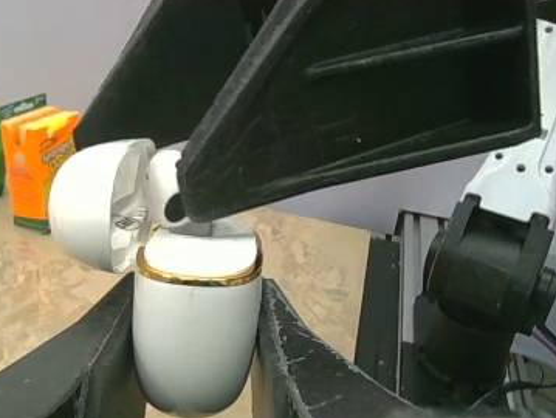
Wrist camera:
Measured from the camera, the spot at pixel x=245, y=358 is 10 cm away.
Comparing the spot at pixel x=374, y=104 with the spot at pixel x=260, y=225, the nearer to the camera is the spot at pixel x=374, y=104.
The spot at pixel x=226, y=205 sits 12 cm from the camera.
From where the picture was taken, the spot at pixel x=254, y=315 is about 10 cm away.
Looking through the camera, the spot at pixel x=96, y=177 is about 10 cm away.
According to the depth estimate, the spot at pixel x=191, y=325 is 9 cm from the camera.
